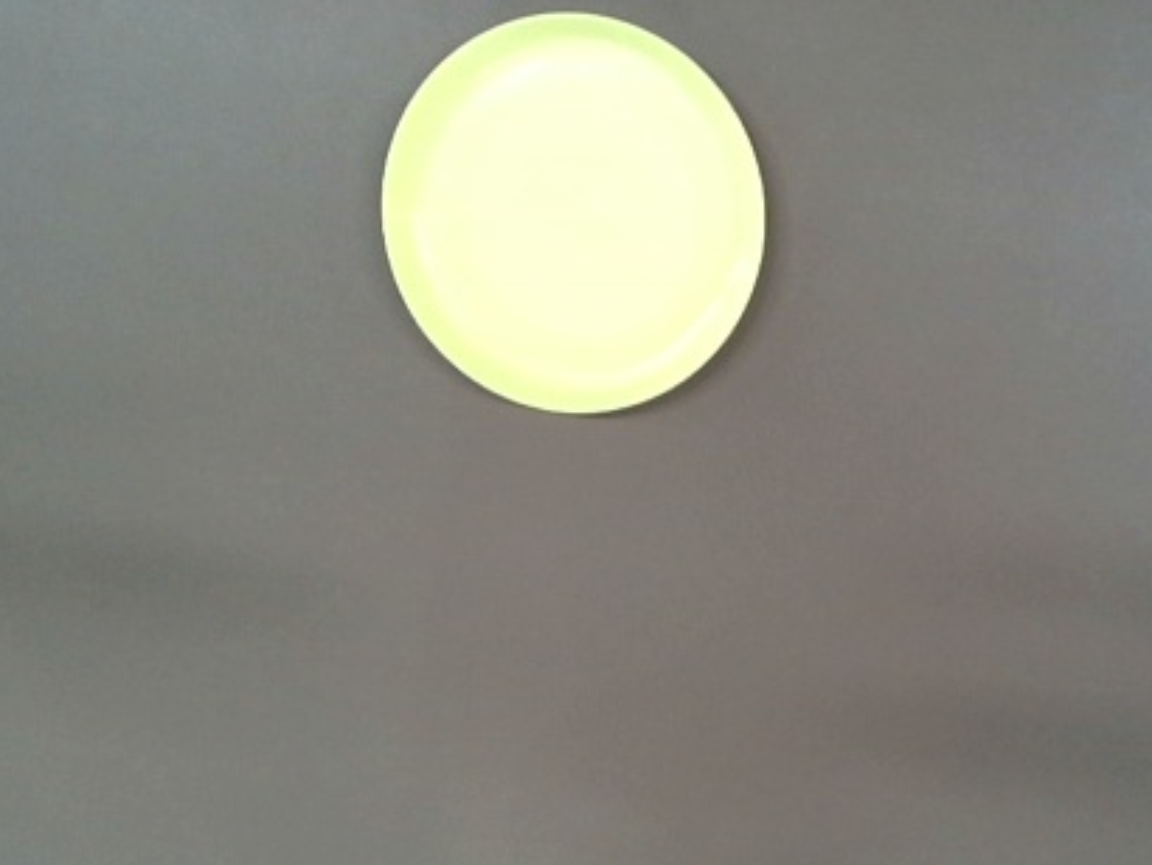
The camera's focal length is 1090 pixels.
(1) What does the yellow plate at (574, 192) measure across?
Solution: Around 18.5 cm.
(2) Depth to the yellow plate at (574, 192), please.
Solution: Around 53.4 cm.
